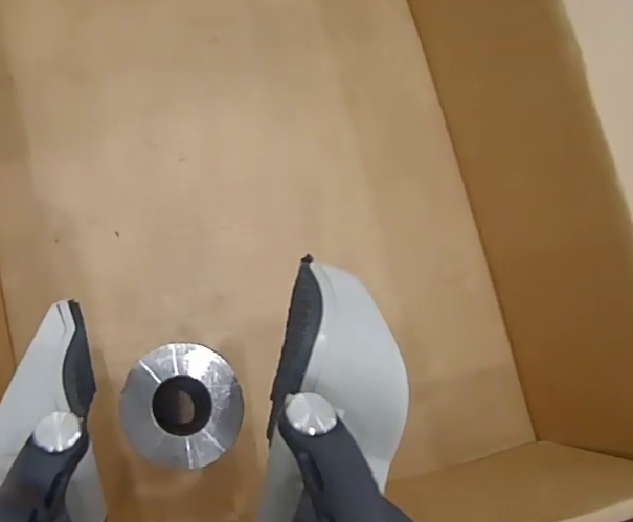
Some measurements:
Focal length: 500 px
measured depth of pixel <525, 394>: 22.1 cm
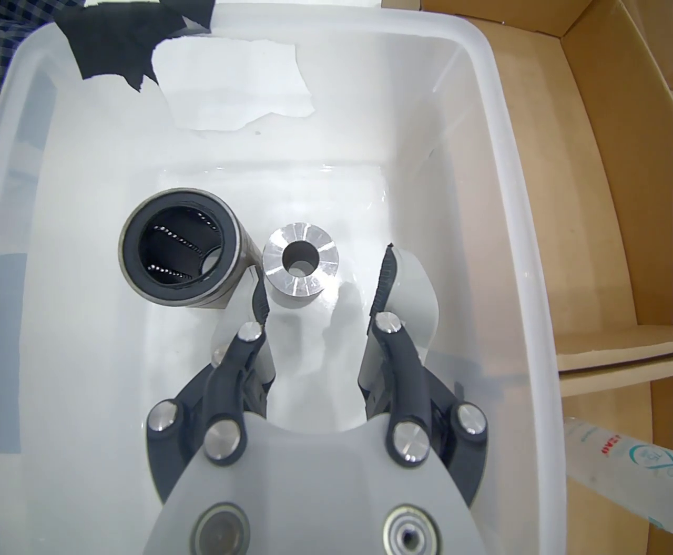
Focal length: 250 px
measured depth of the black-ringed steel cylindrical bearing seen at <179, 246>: 13.0 cm
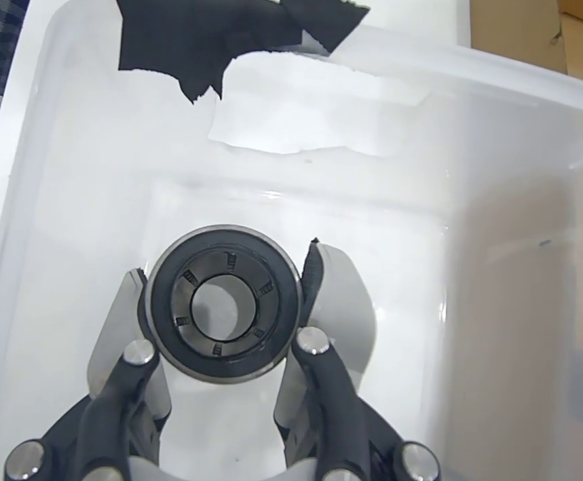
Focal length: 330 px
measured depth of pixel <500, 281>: 16.1 cm
